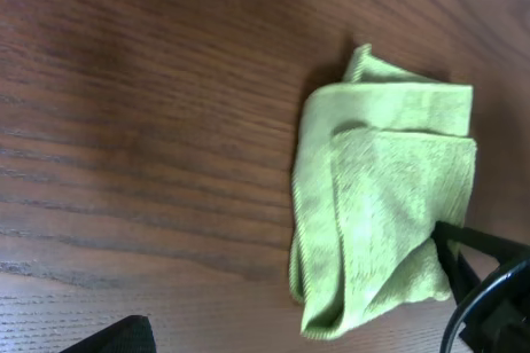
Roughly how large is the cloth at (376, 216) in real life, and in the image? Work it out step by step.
Real size ≈ 18.6 cm
Edge pixels: (361, 325), (398, 68)
Size in the image = √((398 − 361)² + (325 − 68)²) = 260 px
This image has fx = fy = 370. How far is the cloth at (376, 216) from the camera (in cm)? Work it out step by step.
Depth = focal length × real size / size in the image = 370 × 18.6 / 260 = 26.5 cm
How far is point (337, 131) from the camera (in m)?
0.24
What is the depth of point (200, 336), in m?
0.22
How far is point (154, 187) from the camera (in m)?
0.19
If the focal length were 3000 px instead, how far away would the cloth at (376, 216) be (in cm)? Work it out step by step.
Depth = focal length × real size / size in the image = 3000 × 18.6 / 260 = 214.6 cm
